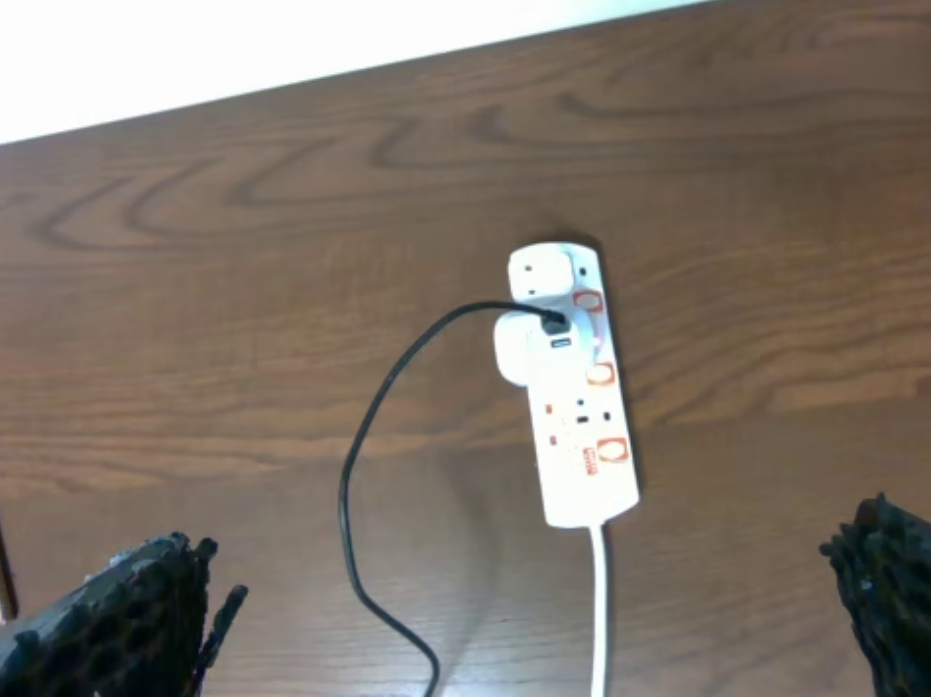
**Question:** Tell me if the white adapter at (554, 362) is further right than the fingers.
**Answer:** Yes

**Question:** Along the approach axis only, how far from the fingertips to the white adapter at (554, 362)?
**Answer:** Close to 31.3 centimeters.

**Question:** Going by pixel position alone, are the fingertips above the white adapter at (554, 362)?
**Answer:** No.

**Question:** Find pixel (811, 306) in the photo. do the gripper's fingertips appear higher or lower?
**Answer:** In the photo, the gripper's fingertips appear lower than pixel (811, 306).

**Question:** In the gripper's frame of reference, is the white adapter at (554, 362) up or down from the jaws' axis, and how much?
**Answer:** Move 12.0 centimeters down.

